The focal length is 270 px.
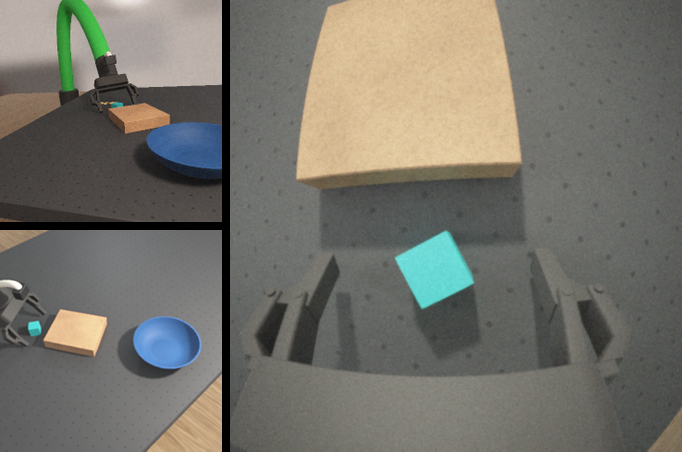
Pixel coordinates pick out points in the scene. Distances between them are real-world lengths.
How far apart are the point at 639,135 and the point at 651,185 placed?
3.3 centimetres

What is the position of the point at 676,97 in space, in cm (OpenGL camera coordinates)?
(16.7, 9.6, -13.6)

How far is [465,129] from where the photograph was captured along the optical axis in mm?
113

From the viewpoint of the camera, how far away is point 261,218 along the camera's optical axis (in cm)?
14.1

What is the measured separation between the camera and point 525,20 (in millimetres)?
143

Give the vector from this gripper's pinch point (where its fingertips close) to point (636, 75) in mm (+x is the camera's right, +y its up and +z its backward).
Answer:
(140, 123, -12)

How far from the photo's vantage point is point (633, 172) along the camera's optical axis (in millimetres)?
135

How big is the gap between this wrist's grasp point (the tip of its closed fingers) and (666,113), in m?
0.188

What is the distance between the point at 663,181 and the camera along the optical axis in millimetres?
134

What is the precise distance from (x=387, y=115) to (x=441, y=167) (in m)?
0.036

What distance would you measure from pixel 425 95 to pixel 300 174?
0.072m

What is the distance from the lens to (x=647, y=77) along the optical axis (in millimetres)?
137

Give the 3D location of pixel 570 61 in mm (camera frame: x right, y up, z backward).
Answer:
(75, 106, -140)

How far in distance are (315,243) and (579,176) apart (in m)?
0.154

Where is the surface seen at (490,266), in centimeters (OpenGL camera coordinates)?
(1.8, -2.0, -13.5)

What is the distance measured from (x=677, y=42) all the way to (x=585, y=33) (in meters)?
0.109

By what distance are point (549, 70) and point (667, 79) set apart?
0.105 metres

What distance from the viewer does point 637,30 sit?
14.0 centimetres

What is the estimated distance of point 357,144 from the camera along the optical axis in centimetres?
11.4

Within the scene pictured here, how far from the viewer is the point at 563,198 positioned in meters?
0.136
